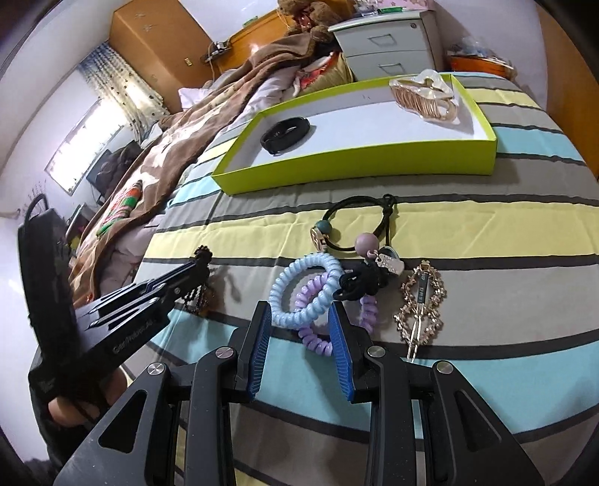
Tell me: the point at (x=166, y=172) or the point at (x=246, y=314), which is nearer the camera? point at (x=246, y=314)
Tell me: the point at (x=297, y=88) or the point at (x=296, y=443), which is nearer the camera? point at (x=296, y=443)
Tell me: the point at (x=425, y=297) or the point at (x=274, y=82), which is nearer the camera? point at (x=425, y=297)
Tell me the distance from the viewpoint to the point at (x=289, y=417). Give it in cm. 11
